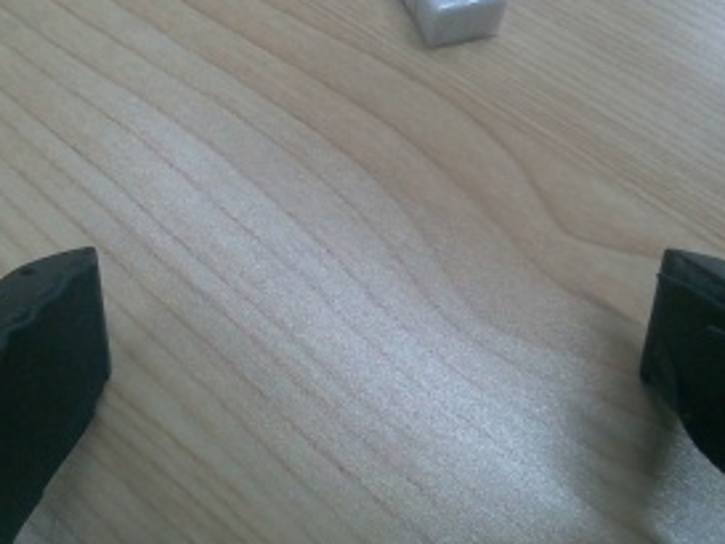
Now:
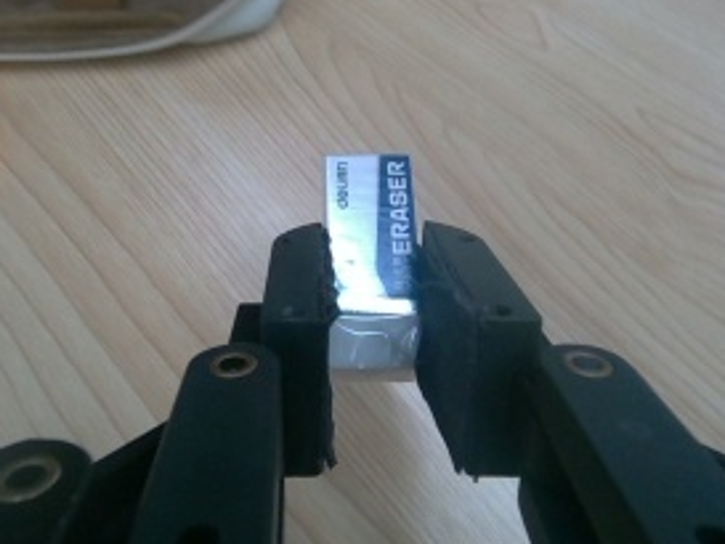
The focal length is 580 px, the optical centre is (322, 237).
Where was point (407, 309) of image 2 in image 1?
moved
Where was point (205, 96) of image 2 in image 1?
out of view
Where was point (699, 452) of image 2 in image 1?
on the gripper
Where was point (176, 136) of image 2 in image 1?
out of view
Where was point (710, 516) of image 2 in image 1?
on the gripper
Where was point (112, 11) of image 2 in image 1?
out of view
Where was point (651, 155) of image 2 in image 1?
out of view
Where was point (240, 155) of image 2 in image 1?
out of view
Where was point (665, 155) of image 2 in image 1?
out of view
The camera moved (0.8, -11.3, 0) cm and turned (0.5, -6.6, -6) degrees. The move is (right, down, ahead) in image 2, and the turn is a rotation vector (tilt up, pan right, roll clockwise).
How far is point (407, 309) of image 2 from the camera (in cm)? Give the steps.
In image 1: it moved, so can't triangulate
Estimated depth ≈ 8.7 cm
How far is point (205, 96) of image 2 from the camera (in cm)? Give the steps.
In image 1: out of view, so can't triangulate
Estimated depth ≈ 19.8 cm
